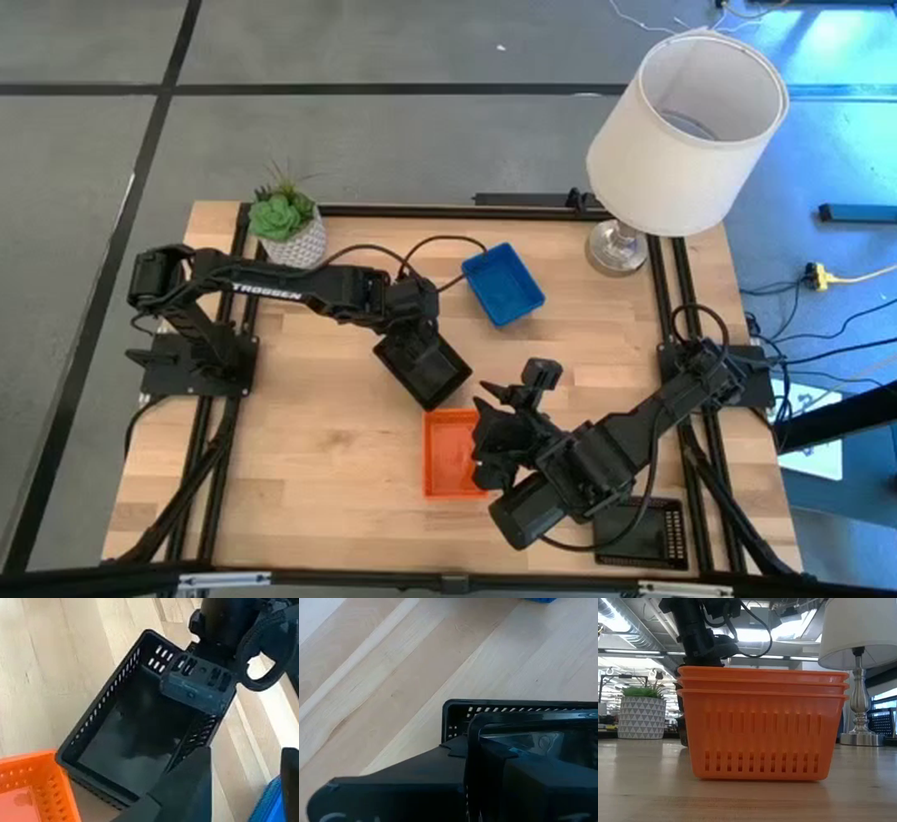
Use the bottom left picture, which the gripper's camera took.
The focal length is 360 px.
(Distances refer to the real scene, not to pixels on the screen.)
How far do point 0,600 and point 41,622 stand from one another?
1.93 inches

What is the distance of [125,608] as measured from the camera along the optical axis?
1.745ft

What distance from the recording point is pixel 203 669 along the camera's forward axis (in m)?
0.278

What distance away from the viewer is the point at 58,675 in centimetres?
43.8

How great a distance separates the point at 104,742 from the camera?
39.8 cm

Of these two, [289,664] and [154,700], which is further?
[154,700]

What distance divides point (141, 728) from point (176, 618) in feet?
0.772

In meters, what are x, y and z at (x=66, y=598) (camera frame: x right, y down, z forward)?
(-0.105, -0.146, 0.495)

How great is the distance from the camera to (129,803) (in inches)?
13.55

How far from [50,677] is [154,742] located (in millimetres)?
139

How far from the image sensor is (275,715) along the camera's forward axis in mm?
567

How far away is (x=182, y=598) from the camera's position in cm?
59.8

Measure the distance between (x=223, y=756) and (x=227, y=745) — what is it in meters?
0.019

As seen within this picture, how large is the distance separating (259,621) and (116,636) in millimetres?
261

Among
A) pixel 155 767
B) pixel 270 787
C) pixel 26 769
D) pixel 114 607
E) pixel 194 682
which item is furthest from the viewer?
pixel 114 607

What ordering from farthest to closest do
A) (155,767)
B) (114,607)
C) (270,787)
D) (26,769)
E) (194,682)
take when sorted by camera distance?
(114,607) > (270,787) > (155,767) > (26,769) > (194,682)

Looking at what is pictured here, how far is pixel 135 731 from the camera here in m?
0.409

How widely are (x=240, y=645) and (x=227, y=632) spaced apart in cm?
2.1

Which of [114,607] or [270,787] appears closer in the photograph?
[270,787]

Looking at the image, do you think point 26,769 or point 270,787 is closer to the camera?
point 26,769

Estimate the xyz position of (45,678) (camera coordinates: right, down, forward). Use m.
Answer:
(-0.113, -0.035, 0.429)

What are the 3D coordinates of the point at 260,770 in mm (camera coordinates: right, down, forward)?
(160, 87, 502)

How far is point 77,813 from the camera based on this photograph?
0.996 feet
